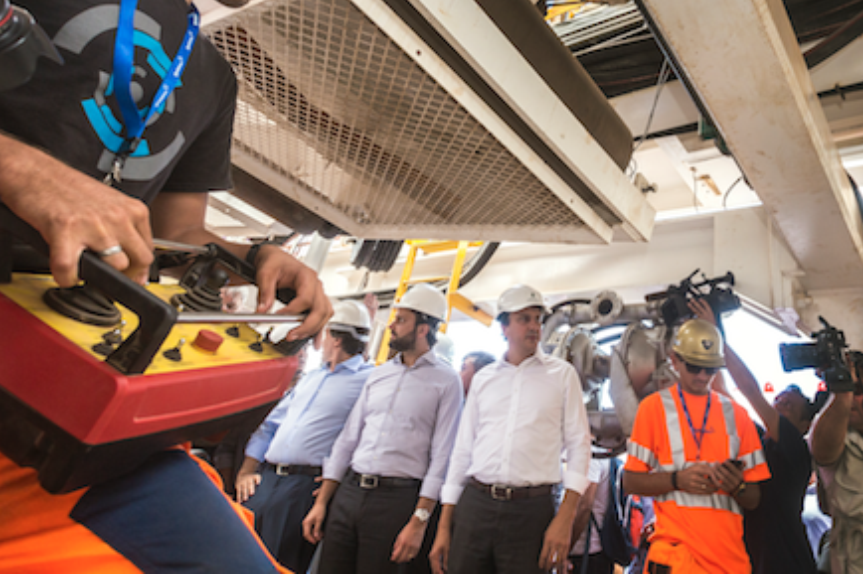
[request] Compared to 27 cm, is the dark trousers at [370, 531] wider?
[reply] Yep.
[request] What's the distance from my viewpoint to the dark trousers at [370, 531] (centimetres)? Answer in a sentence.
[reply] Relative to the camera, the dark trousers at [370, 531] sits at a depth of 262 cm.
